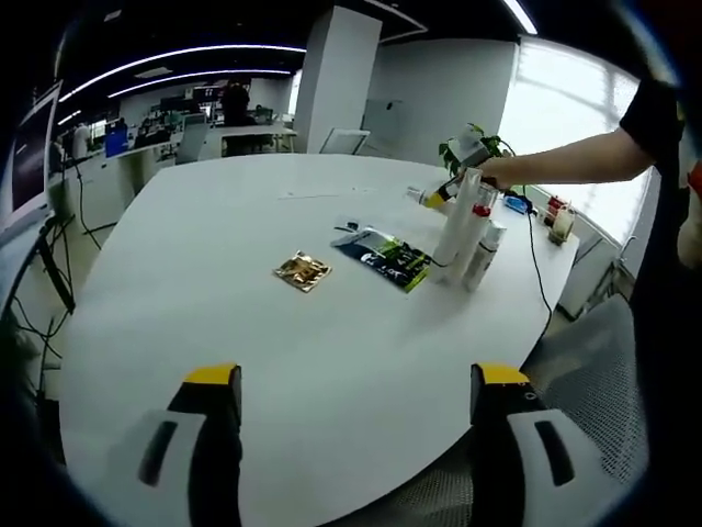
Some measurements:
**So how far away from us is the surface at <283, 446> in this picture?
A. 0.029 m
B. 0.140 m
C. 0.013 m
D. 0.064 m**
B

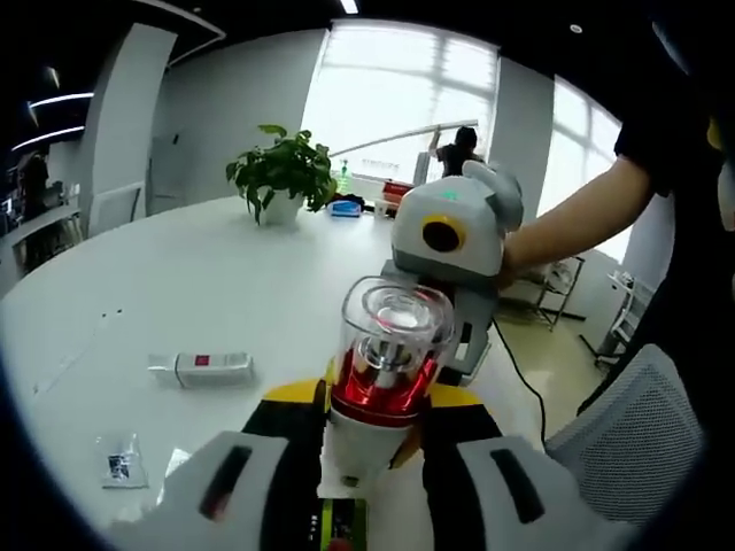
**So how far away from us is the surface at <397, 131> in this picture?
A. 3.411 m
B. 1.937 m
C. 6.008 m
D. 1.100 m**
B

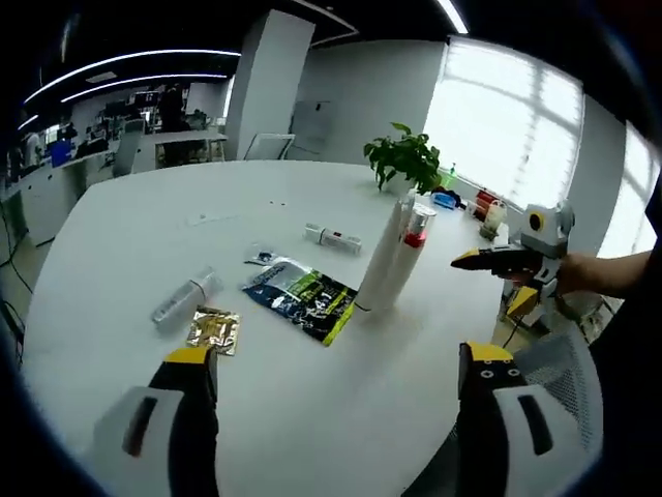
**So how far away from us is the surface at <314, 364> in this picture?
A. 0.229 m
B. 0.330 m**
A

